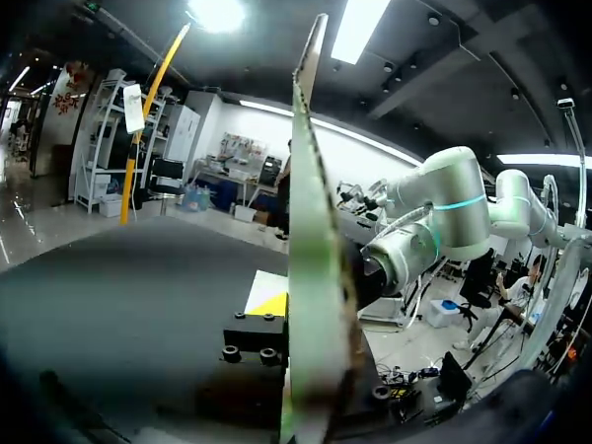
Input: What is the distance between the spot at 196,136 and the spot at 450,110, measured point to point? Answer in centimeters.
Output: About 524.3 cm.
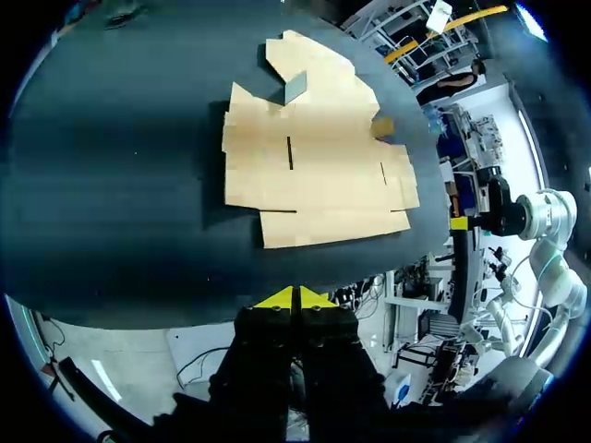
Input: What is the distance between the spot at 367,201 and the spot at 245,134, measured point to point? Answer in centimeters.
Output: About 19.6 cm.
